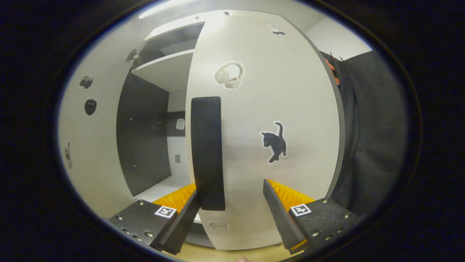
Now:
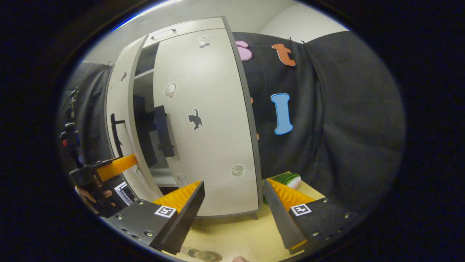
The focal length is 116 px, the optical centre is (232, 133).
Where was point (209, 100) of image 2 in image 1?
[302, 110]
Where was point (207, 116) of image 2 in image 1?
[297, 139]
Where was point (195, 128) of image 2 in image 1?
[271, 159]
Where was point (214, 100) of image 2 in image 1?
[309, 113]
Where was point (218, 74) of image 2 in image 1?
[310, 72]
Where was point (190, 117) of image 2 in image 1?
[267, 136]
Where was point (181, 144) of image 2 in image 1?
[233, 184]
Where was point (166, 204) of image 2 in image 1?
on the gripper
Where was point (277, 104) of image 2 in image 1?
hidden
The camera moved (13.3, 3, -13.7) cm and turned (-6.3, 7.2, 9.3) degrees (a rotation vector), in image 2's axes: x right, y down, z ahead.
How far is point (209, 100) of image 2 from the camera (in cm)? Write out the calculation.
Match in image 1: (302, 110)
Lens distortion: too large to triangulate
Depth by eye ≈ 28.3 cm
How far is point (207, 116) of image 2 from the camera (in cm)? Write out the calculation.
Match in image 1: (297, 139)
Lens distortion: too large to triangulate
Depth by eye ≈ 28.9 cm
